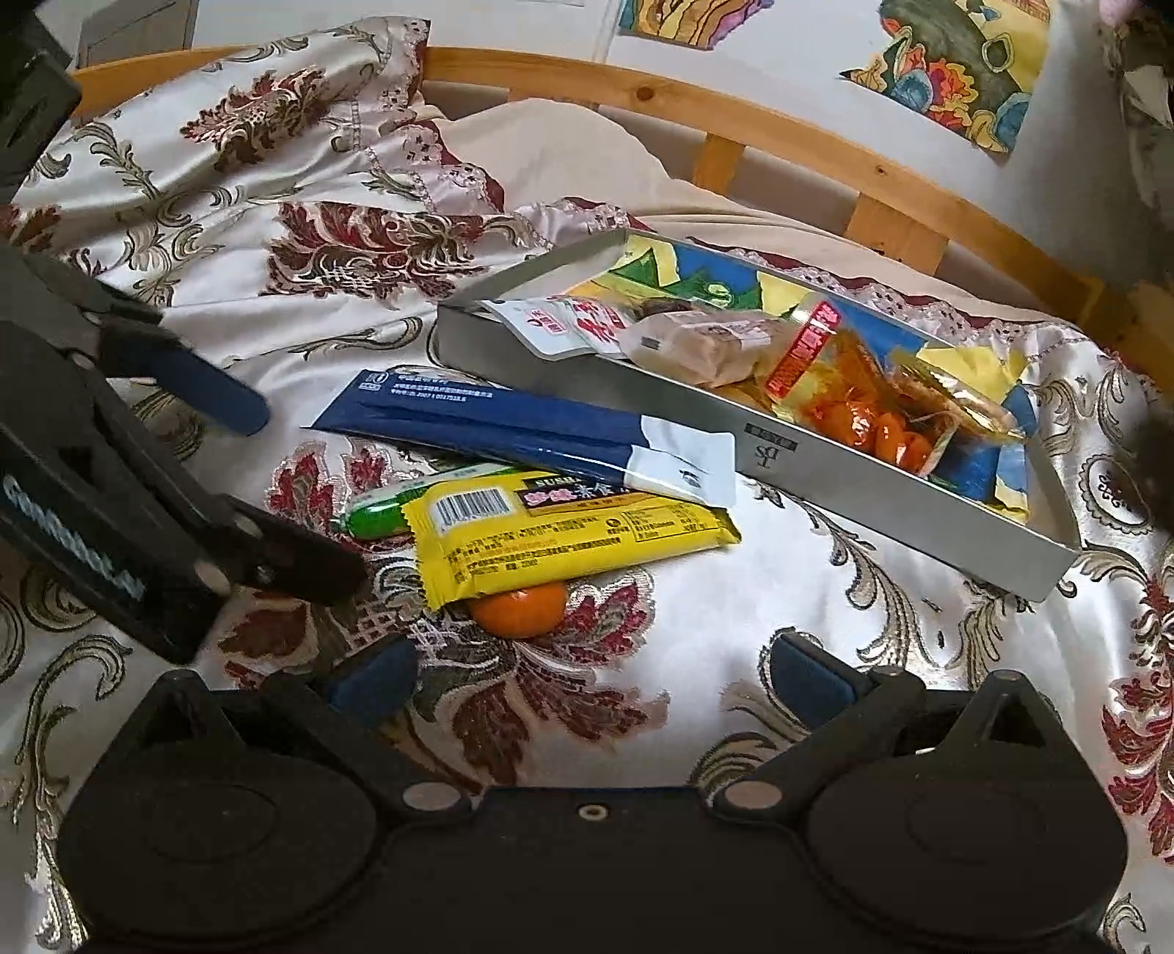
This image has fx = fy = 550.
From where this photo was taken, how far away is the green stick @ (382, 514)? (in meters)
around 0.182 meters
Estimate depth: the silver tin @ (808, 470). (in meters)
around 0.222 meters
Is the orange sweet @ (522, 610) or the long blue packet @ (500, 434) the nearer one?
the orange sweet
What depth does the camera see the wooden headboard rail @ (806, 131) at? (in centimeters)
around 46.4 centimeters
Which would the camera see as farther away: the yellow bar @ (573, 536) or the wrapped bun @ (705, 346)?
the wrapped bun
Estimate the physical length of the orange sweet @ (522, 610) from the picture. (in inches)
around 1.1 inches
